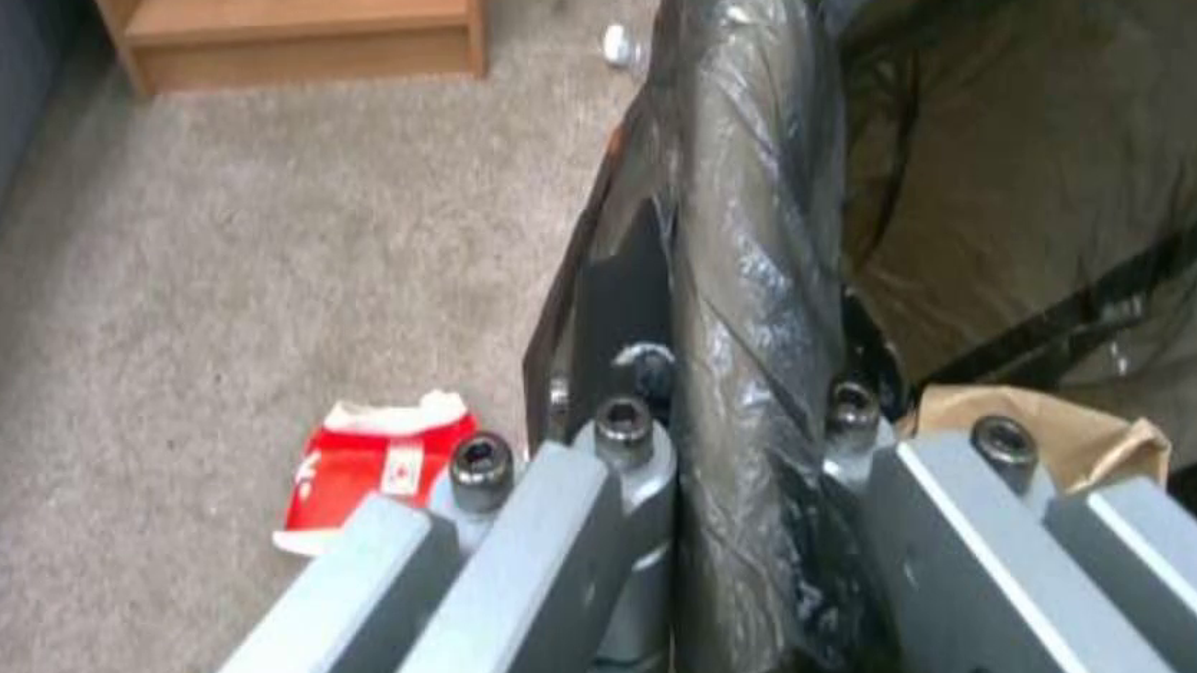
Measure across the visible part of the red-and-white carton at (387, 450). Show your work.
True size ≈ 13.6 cm
Endpoints: (290, 494), (472, 413)
Size in pixels = √((472 - 290)² + (494 - 413)²) = 199 px
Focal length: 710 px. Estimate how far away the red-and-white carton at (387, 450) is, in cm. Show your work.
Depth = focal length · true size / size in pixels = 710 · 13.6 / 199 = 48.5 cm
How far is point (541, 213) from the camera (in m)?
0.679
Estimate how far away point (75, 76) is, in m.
0.779
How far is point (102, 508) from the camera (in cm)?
50.7
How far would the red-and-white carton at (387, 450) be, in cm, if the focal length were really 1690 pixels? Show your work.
Depth = focal length · true size / size in pixels = 1690 · 13.6 / 199 = 115.5 cm
